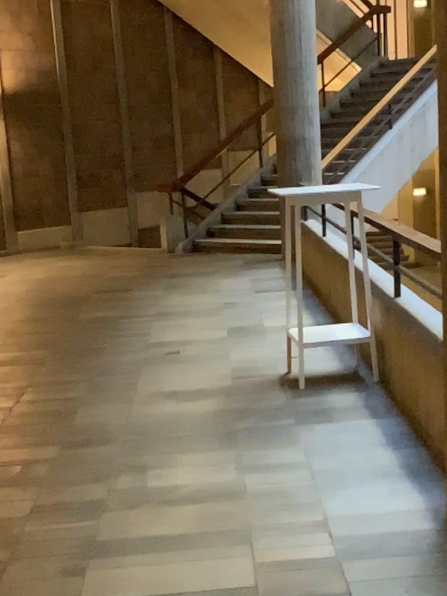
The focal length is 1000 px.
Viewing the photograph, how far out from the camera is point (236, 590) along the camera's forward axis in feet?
11.0

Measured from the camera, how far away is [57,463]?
4776 millimetres

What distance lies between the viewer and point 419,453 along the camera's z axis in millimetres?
4587

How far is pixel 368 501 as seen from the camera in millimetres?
4094
